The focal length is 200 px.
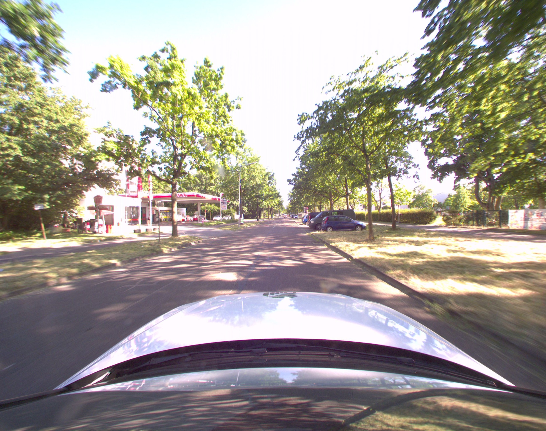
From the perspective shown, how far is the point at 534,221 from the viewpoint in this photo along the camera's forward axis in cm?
1387

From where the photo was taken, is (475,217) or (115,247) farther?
(475,217)

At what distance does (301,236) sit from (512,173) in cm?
1687

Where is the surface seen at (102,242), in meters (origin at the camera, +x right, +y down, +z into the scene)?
(-11.33, 1.84, 13.29)

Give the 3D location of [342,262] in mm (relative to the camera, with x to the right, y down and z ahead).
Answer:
(2112, 1539, 6546)

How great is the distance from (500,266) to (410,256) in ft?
6.65

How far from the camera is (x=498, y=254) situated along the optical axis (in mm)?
6809

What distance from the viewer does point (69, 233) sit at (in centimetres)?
1836

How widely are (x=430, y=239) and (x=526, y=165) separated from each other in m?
10.3

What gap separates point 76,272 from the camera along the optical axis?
622cm

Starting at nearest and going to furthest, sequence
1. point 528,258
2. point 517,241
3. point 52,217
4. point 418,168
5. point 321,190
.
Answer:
point 528,258 → point 517,241 → point 418,168 → point 52,217 → point 321,190

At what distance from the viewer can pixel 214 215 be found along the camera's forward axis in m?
62.3

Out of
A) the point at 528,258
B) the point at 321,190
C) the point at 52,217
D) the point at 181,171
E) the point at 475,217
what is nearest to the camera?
the point at 528,258

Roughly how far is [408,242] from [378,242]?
1.69m

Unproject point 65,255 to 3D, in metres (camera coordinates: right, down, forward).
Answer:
(-9.35, 1.79, 9.04)

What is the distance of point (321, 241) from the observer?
1197 cm

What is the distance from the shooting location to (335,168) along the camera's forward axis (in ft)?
45.6

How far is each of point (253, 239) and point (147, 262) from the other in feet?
22.5

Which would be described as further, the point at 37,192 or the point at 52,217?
the point at 52,217

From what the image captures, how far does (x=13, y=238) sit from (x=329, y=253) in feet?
71.7

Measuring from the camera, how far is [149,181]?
799 inches

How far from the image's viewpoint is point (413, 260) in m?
6.21

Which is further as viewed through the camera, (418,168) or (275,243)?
(418,168)
